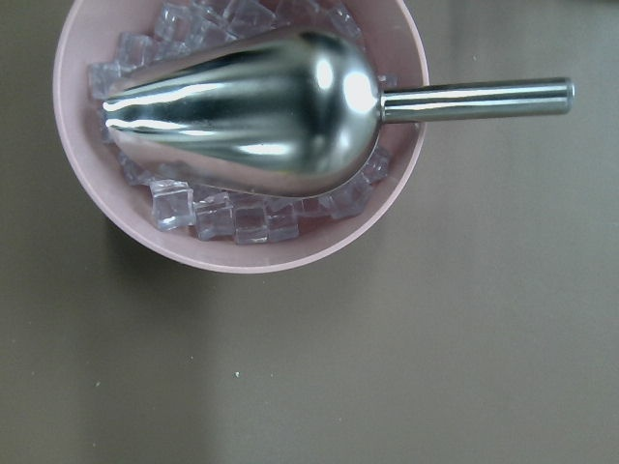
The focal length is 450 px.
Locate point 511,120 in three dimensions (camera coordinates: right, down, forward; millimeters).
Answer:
(159, -88, 356)

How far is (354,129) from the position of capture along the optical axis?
230 mm

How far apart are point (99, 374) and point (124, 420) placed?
0.125 ft

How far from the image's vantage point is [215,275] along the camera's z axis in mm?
331

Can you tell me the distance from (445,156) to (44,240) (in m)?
0.304

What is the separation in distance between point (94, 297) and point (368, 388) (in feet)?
0.696

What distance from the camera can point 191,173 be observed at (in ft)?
0.839

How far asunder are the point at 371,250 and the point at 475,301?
0.091 metres

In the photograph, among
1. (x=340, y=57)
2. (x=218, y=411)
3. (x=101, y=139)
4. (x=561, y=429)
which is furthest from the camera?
(x=561, y=429)

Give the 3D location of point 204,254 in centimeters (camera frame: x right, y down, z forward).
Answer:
(-5.9, 1.4, 25.0)

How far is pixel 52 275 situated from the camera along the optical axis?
1.050ft

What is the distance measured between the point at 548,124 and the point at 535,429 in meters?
0.242

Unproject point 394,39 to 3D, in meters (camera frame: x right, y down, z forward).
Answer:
(0.049, -0.112, 0.262)

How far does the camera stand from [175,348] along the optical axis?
326 mm

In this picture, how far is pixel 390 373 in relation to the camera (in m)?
0.340

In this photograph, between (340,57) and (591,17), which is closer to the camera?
(340,57)

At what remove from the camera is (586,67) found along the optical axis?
0.363m

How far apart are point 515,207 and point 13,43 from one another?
0.397 m

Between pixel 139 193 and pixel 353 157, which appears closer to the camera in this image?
pixel 353 157

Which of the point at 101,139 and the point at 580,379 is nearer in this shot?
the point at 101,139

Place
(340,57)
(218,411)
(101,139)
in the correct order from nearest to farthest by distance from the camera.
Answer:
1. (340,57)
2. (101,139)
3. (218,411)

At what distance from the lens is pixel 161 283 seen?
327 millimetres

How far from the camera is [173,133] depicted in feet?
0.790
